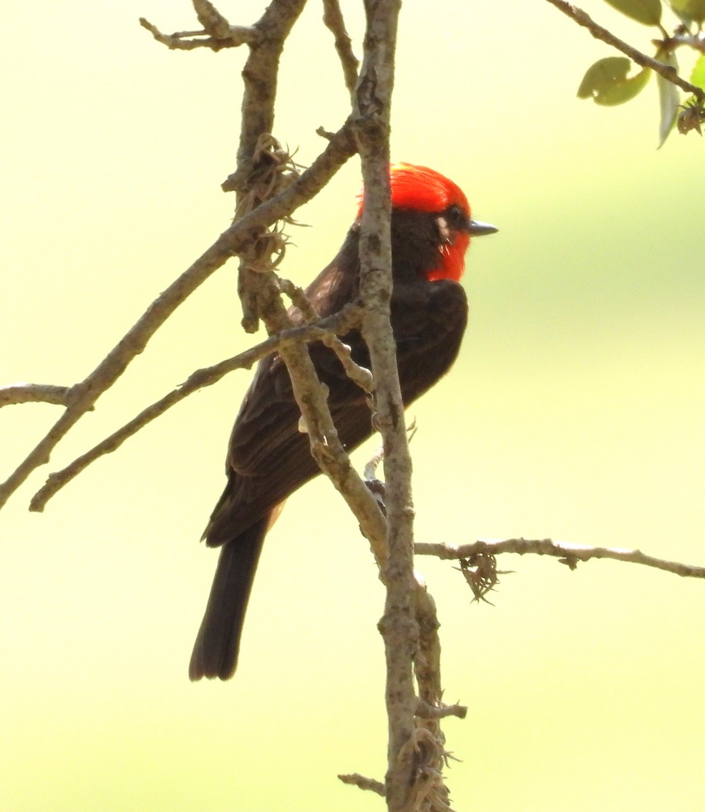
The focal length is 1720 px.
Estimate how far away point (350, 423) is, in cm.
58.6
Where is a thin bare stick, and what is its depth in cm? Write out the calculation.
Location: (190, 388)
Endpoints: (29, 507), (353, 305)
Span in pixels = sqrt((353 - 29)**2 + (507 - 305)**2) = 382 px
Physical span ~ 8.0 cm
Depth = focal length * physical span / span in pixels = 1720 * 8.0 / 382 = 36.0 cm
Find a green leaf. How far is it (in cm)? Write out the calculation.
Location: (667, 98)
Endpoints: (660, 149), (668, 53)
Span in pixels = sqrt((668 - 660)**2 + (149 - 53)**2) = 96 px
Physical span ~ 2.4 cm
Depth = focal length * physical span / span in pixels = 1720 * 2.4 / 96 = 43.0 cm
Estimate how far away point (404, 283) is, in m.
0.64
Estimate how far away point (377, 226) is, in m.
0.35
